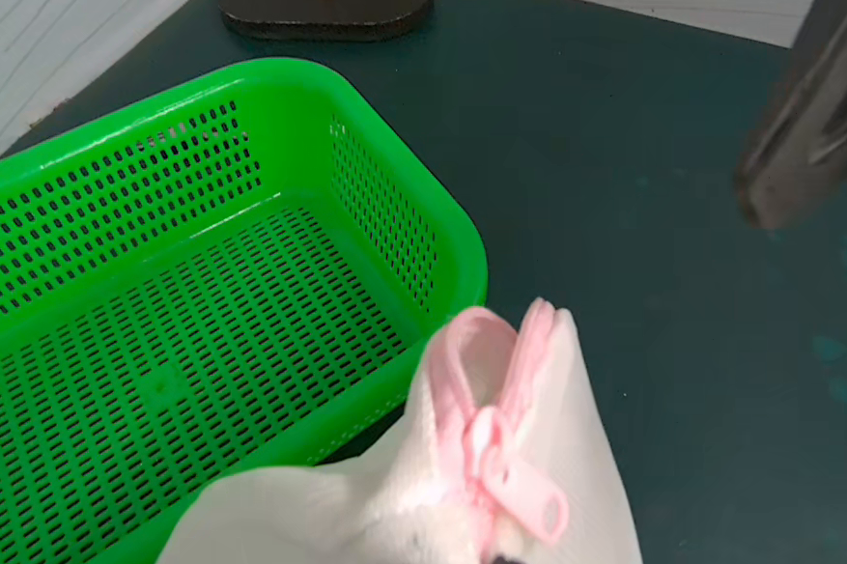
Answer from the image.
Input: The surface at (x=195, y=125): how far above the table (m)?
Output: about 0.072 meters
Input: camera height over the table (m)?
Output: about 0.373 meters
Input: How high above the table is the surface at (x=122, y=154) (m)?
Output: about 0.076 meters
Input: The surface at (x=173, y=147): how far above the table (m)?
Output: about 0.066 meters
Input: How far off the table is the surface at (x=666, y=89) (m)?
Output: about 0.000 meters
